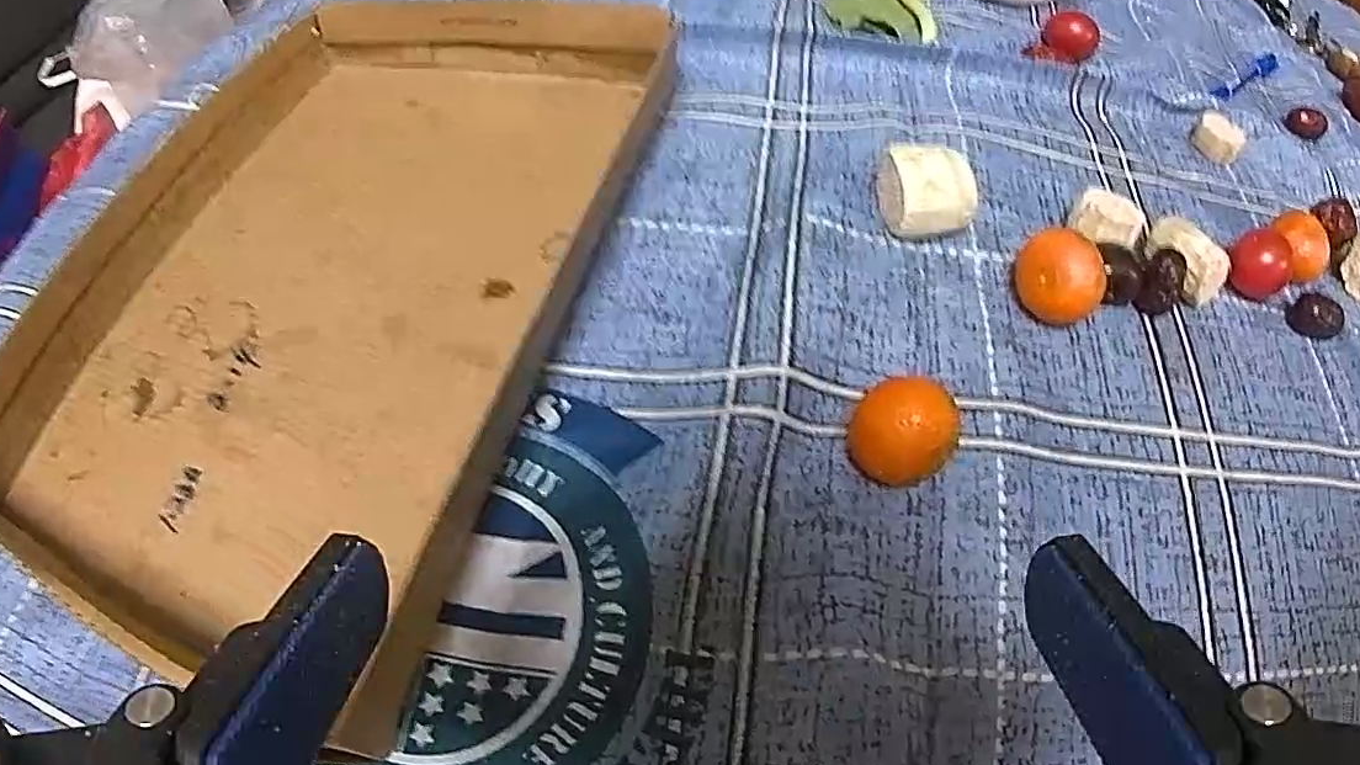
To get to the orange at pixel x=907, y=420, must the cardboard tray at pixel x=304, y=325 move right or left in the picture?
right
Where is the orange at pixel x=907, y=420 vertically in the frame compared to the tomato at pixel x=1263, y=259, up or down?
down
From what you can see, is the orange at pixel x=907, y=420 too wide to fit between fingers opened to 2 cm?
Yes.
